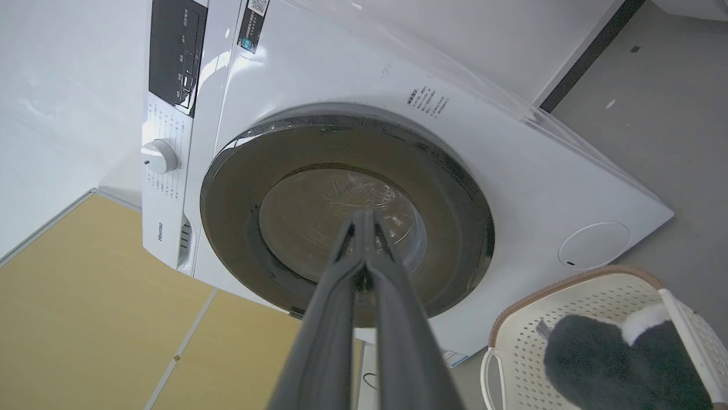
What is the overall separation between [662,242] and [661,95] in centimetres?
31.1

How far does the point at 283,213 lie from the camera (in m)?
0.530

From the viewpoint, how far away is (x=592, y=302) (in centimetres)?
43.2

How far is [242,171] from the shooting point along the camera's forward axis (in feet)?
1.352

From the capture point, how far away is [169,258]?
2.020ft

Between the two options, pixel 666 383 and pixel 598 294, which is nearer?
pixel 666 383

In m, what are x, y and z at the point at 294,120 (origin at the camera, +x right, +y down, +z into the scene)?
(-0.086, -0.105, 0.350)

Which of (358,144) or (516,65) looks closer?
(358,144)

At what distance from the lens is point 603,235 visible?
47.2 cm

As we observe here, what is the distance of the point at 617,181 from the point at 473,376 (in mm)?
566

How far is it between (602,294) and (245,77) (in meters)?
0.594

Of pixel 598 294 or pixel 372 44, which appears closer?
pixel 372 44

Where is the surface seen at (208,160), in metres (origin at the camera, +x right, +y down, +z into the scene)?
(-0.250, -0.071, 0.453)

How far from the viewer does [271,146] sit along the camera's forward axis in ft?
1.238

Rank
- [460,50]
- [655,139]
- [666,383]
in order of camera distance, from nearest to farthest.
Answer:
1. [666,383]
2. [655,139]
3. [460,50]

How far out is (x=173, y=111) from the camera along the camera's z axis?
0.415 meters

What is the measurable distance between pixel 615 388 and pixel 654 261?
0.773 ft

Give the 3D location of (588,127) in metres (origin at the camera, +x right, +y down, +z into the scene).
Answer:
(0.557, -0.193, 0.696)

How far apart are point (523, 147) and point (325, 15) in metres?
0.305

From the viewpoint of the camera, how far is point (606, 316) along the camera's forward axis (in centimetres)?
42.4

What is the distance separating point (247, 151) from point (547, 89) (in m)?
0.836

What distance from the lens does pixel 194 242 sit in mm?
563

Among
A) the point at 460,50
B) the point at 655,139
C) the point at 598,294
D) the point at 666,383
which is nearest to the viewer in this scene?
the point at 666,383
